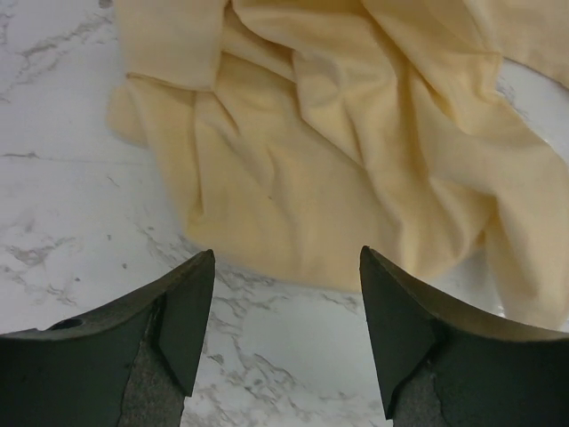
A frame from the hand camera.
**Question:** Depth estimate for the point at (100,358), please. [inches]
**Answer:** 2.4

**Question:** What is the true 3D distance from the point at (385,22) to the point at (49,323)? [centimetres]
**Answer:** 29.9

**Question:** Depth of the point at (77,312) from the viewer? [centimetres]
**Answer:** 24.7

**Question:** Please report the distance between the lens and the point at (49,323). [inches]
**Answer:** 9.8

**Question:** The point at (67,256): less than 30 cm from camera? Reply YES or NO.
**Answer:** YES

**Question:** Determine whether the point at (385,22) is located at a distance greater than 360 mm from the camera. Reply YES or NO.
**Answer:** NO

